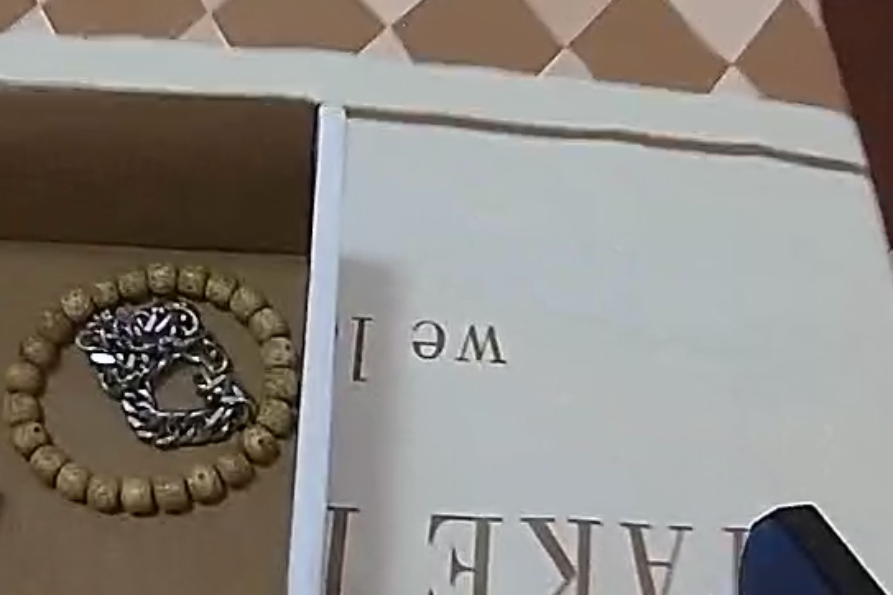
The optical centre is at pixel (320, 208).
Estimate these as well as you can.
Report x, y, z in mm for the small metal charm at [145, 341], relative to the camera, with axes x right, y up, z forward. (-47, -32, 277)
